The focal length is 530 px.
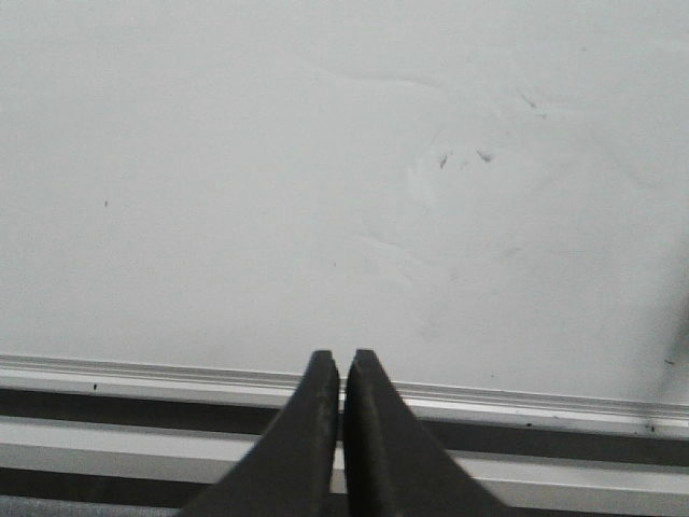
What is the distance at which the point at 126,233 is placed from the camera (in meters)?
0.251

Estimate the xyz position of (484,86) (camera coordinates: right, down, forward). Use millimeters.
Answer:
(56, -60, 215)

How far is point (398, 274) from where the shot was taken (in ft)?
0.812

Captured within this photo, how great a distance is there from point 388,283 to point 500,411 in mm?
93

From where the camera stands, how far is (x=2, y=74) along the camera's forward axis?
0.226 metres

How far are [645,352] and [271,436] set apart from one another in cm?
24.0

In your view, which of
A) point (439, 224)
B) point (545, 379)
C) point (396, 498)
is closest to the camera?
point (396, 498)

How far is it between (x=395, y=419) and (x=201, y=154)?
0.584 feet

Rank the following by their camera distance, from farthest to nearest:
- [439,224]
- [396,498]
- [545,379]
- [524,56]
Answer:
[545,379] → [439,224] → [524,56] → [396,498]

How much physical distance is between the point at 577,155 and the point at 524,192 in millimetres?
25

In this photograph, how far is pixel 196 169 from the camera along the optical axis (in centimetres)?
23.6

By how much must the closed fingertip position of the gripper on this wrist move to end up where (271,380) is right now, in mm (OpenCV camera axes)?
(-37, 40, 155)

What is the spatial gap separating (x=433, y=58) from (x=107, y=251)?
173mm

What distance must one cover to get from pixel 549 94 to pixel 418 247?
0.273 ft

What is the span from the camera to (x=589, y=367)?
0.263 metres

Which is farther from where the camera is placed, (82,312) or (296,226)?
(82,312)

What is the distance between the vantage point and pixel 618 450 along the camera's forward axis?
11.42 inches

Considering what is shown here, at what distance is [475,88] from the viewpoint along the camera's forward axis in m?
0.215

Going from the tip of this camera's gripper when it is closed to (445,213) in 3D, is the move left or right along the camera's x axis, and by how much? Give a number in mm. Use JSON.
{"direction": "right", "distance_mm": 45}

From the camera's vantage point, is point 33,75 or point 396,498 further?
point 33,75

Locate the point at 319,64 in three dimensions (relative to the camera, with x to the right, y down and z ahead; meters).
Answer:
(-0.011, -0.070, 0.216)

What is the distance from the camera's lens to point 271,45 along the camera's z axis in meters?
0.214

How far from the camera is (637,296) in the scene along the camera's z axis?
24.6cm

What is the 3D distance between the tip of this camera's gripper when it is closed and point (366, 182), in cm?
13.0

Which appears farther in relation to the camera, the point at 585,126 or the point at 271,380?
the point at 271,380

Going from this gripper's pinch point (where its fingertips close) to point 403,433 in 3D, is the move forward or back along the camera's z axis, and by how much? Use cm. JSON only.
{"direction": "back", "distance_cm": 3.6}

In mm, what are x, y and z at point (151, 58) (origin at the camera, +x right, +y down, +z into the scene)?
(-79, -73, 219)
